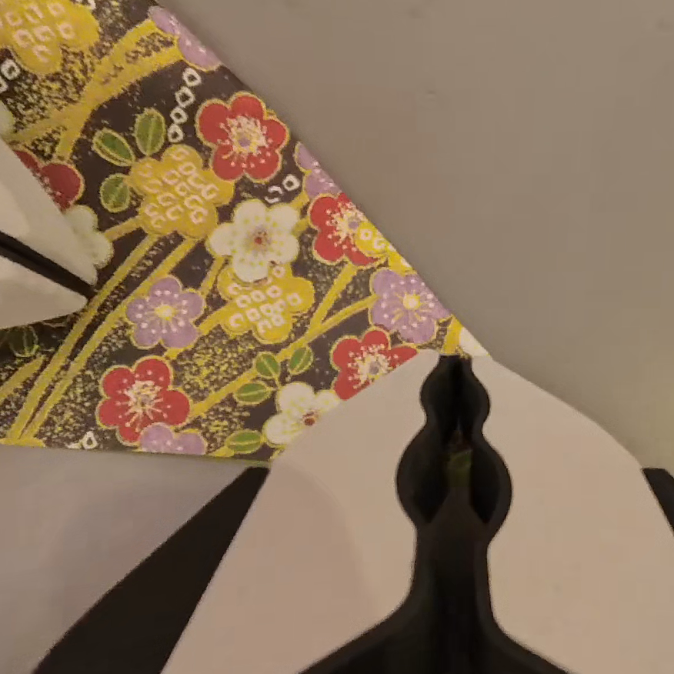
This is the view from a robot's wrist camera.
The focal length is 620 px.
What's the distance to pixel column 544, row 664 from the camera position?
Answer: 0.060 m.
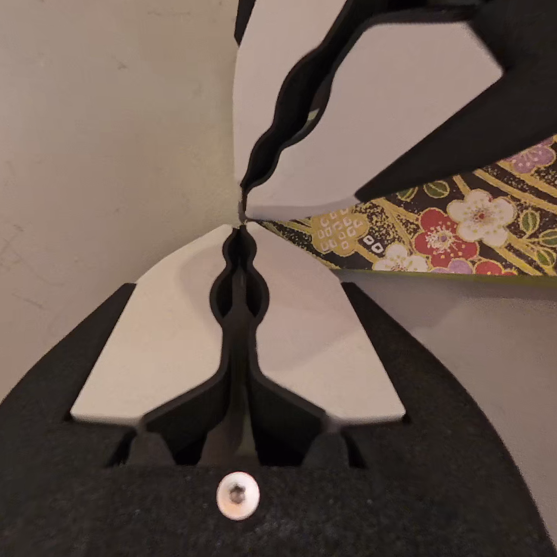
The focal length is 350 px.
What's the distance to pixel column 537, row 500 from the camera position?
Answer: 0.146 m.
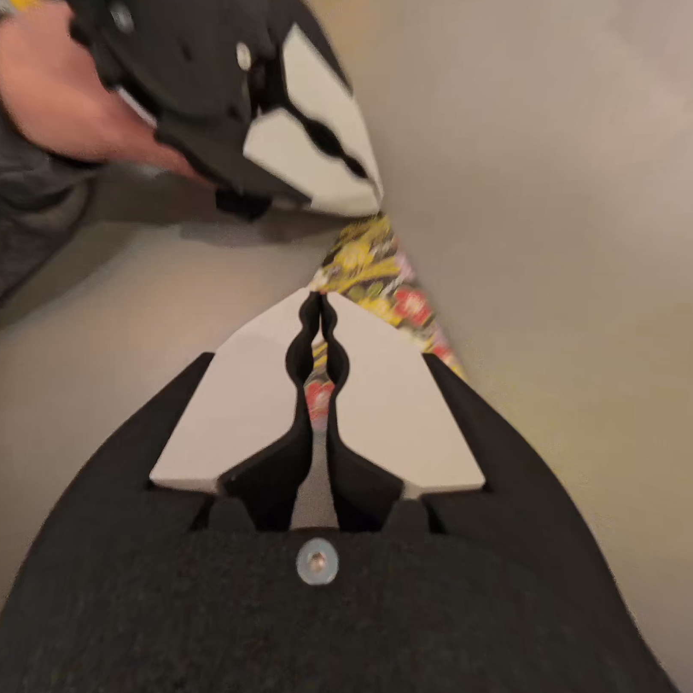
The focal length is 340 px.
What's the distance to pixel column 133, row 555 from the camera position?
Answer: 0.053 m.
